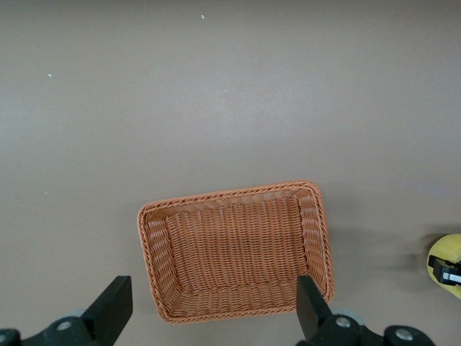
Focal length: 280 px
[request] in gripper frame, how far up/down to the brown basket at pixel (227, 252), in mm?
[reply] Down by 130 millimeters
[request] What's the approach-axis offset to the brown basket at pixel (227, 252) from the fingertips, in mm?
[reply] 397 millimeters
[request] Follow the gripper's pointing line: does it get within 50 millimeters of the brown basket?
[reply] No
